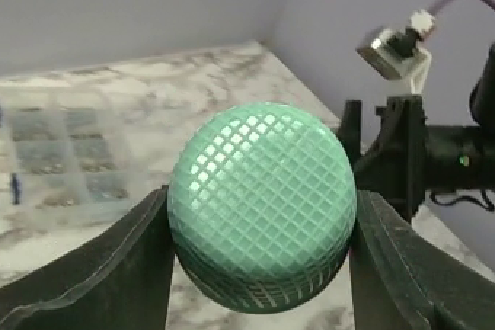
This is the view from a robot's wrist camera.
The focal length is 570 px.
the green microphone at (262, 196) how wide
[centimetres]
Roughly 4.0 cm.
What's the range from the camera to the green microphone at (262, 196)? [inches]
Roughly 4.6 in.
